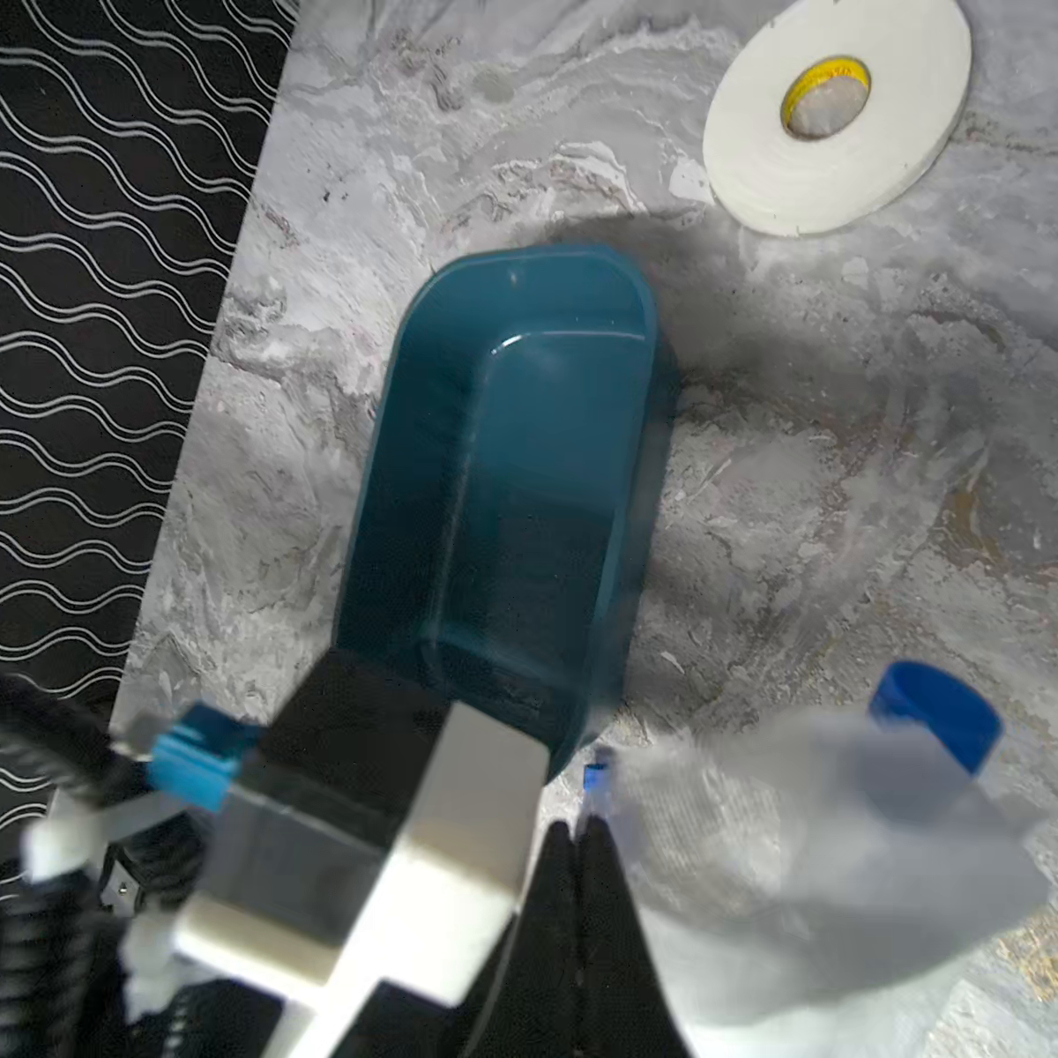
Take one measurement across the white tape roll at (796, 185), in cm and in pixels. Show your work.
Physical size: about 12.0 cm
Edge pixels: (707, 117), (956, 117)
Size in the image = 956 - 707 = 249 px
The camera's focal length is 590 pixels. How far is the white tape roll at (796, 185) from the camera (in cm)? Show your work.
Distance from the camera = focal length * physical size / size in the image = 590 * 12.0 / 249 = 28.4 cm
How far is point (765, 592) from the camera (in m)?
0.281
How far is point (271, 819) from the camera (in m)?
0.084
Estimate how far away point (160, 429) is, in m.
0.605
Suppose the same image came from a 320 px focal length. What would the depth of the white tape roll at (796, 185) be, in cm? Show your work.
Distance from the camera = focal length * physical size / size in the image = 320 * 12.0 / 249 = 15.4 cm
